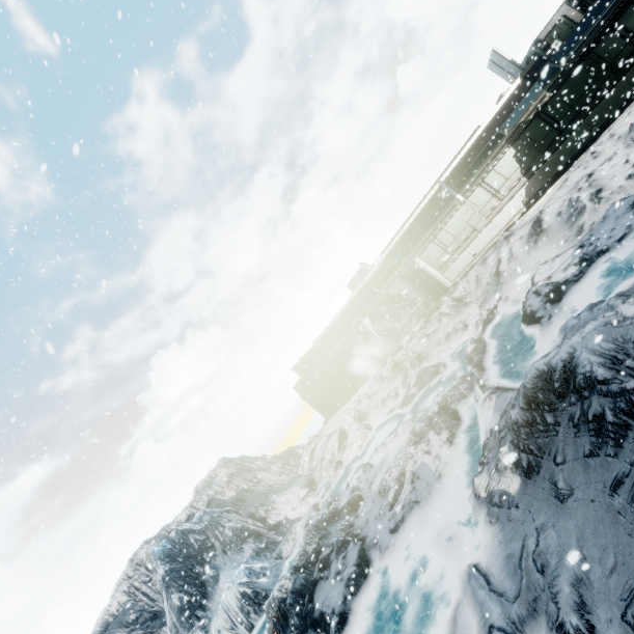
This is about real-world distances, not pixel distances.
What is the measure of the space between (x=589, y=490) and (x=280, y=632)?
997cm

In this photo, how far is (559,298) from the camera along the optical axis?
10159 millimetres

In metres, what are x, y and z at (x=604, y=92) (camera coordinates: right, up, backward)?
(12.62, 9.83, -14.85)

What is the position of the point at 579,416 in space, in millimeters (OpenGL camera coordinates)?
(4057, -1540, -5161)

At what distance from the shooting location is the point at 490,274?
15.9 metres

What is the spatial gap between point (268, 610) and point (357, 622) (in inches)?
151

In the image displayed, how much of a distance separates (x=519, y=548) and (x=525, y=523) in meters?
0.40

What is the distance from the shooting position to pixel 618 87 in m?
14.6

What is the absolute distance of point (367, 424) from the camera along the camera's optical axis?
18.3m

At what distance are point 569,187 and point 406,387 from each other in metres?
11.3

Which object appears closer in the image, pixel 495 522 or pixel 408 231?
pixel 495 522

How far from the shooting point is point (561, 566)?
461 centimetres

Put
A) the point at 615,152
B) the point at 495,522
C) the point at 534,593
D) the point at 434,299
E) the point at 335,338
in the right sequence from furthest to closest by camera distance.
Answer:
the point at 335,338 > the point at 434,299 > the point at 615,152 > the point at 495,522 > the point at 534,593

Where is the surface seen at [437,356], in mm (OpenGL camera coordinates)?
(5889, -1933, -16260)

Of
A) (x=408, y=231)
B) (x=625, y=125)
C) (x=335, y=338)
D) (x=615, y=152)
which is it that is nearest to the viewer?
(x=615, y=152)

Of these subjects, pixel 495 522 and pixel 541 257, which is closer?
pixel 495 522

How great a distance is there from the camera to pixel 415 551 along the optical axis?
8.06 meters

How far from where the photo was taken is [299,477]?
2210 centimetres

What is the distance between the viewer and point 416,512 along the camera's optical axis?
891cm

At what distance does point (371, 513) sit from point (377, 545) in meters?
1.54

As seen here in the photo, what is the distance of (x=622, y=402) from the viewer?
4542mm

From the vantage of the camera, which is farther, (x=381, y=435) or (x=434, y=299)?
(x=434, y=299)

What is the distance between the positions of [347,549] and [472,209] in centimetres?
1704
